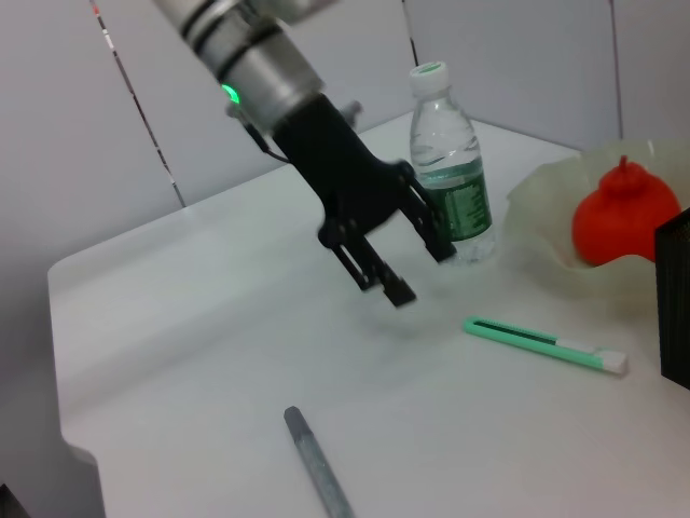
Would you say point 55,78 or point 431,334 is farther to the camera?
point 55,78

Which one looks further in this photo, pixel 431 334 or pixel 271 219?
pixel 271 219

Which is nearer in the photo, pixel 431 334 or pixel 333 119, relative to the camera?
pixel 333 119

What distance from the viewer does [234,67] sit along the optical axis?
41.3cm

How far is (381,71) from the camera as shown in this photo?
0.960 metres

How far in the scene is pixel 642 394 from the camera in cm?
41.8

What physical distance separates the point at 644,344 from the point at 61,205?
714 millimetres

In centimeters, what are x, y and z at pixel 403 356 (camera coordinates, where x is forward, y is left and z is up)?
(51.1, -4.0, -7.5)

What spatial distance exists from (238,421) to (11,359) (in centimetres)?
55.0

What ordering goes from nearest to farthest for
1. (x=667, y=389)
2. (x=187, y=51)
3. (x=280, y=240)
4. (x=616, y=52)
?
(x=667, y=389) < (x=616, y=52) < (x=280, y=240) < (x=187, y=51)

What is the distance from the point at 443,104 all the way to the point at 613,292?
0.200m

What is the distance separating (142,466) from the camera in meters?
0.482

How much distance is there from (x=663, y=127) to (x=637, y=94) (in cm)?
4.0

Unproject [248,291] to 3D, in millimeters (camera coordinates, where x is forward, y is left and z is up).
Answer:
(663, 106, -32)

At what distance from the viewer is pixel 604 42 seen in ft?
2.070

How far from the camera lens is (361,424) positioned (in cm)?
46.0

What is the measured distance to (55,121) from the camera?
812 mm

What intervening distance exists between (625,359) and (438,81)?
0.252 m

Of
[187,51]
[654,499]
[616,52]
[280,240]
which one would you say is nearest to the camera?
[654,499]

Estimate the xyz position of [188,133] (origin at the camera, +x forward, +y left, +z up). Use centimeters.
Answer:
(88.7, 22.2, 17.2)

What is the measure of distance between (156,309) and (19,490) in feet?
1.662

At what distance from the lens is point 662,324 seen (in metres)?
0.401

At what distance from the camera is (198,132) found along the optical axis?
0.893 meters
